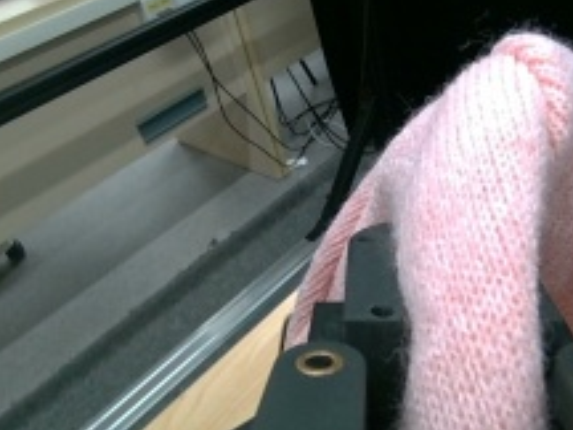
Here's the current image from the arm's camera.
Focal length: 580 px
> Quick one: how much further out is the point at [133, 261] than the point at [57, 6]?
The gap is 0.42 meters.
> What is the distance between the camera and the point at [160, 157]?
About 2.14 meters.
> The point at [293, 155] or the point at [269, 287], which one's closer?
The point at [269, 287] is nearer.
